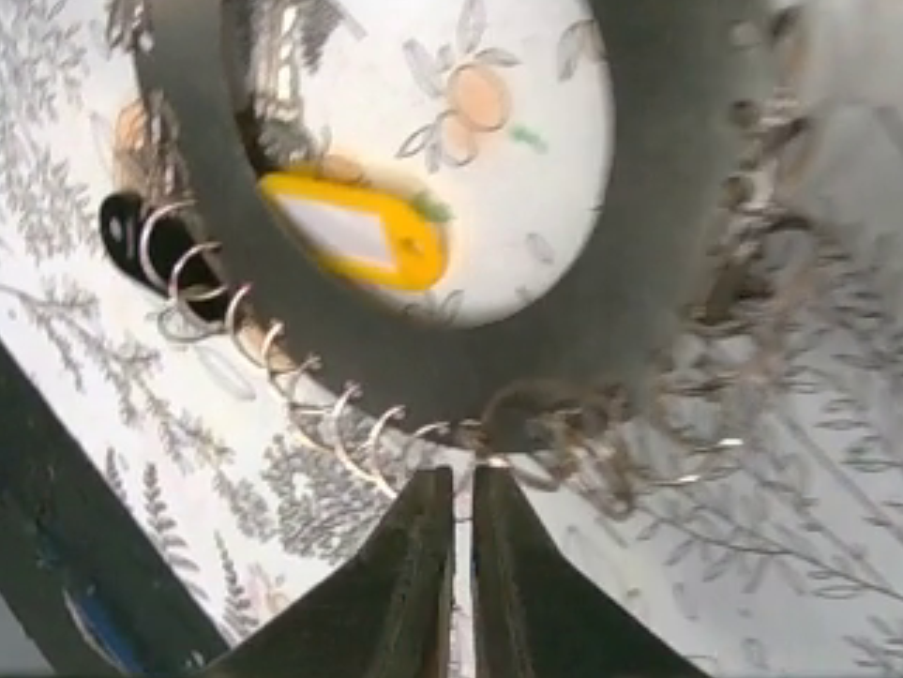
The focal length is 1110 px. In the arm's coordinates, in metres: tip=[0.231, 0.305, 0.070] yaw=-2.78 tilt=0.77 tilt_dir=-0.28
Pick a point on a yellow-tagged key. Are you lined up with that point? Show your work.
Yellow-tagged key: at (367, 234)
Where the gripper would land if it went straight down: (664, 350)
Gap right in the picture ≈ -0.066 m
Gap up in the picture ≈ 0.007 m
Picture right, in the arm's axes = (cos(yaw), sin(yaw)) = (cos(-2.78), sin(-2.78)) = (-0.935, -0.354)
Picture up, in the arm's axes = (-sin(yaw), cos(yaw)) = (0.354, -0.935)
Move = gap right × picture right + gap up × picture up = -0.066 × (-0.935, -0.354) + 0.007 × (0.354, -0.935) = (0.064, 0.017) m
Target = tip + move = (0.231, 0.305) + (0.064, 0.017) = (0.295, 0.322) m
Length of the move = √(0.064² + 0.017²) = 0.066 m
Lined up (within 0.02 m)? 0.066 ≥ 0.02, so no
